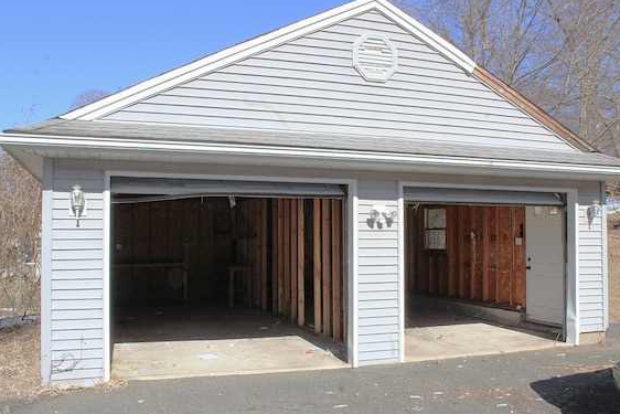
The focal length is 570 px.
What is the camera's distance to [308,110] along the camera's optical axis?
298 inches

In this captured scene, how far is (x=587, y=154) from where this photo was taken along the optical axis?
8965 mm

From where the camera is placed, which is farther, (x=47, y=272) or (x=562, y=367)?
(x=562, y=367)

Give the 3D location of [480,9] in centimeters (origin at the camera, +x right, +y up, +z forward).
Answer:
(550, 637, 1831)

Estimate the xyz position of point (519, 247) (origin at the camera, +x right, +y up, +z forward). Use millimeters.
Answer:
(3865, -755, 10421)

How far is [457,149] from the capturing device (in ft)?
25.4

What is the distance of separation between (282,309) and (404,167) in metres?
4.99

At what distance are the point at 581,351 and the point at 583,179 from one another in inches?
102

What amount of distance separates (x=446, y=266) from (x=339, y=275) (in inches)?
206

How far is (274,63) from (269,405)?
14.1ft

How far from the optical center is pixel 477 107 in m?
8.51

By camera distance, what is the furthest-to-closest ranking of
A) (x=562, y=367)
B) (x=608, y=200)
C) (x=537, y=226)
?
(x=608, y=200) → (x=537, y=226) → (x=562, y=367)

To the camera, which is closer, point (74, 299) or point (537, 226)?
point (74, 299)

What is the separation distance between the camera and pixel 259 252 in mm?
12151

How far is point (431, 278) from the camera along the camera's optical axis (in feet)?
43.0

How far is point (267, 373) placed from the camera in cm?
700

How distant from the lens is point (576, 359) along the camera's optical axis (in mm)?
7709

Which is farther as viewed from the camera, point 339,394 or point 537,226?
point 537,226

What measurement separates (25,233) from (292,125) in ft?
16.0

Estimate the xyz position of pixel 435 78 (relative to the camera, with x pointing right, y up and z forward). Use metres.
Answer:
(1.83, 1.87, 8.28)

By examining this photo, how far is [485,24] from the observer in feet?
60.1

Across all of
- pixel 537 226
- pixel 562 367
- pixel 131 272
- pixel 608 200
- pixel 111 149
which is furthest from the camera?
pixel 608 200

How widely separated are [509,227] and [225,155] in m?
6.54
